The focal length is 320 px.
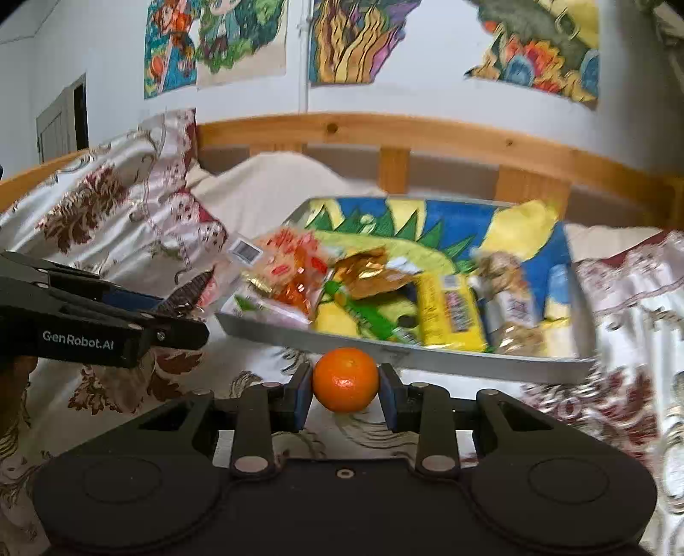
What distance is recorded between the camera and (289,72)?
0.505 metres

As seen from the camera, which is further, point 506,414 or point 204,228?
point 204,228

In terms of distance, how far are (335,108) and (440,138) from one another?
21.7 centimetres

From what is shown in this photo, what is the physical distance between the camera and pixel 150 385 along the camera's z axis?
24.0 centimetres

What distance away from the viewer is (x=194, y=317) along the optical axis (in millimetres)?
187

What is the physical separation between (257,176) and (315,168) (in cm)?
9.5

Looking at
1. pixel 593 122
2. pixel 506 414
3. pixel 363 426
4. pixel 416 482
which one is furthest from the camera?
pixel 593 122

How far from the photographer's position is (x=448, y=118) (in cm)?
45.6

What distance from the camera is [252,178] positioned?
18.70 inches

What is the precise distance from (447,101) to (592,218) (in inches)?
11.93

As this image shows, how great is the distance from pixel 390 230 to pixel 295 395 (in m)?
0.341

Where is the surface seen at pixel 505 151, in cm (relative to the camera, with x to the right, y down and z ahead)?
(23.1, -20.9, 38.8)

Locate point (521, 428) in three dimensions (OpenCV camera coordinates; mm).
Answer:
(47, 36, 72)

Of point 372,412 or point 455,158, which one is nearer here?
point 372,412

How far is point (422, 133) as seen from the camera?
42.6cm

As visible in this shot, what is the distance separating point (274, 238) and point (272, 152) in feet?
0.757

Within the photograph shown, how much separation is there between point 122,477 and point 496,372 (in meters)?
0.244

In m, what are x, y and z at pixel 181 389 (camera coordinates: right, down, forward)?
(-0.140, 0.080, 0.240)

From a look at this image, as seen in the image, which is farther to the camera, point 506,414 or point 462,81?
point 462,81

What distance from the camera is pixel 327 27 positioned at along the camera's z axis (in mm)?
434

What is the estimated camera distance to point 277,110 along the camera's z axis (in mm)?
556

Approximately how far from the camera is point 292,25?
44.8 cm

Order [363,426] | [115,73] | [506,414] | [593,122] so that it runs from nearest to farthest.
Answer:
[506,414], [363,426], [593,122], [115,73]
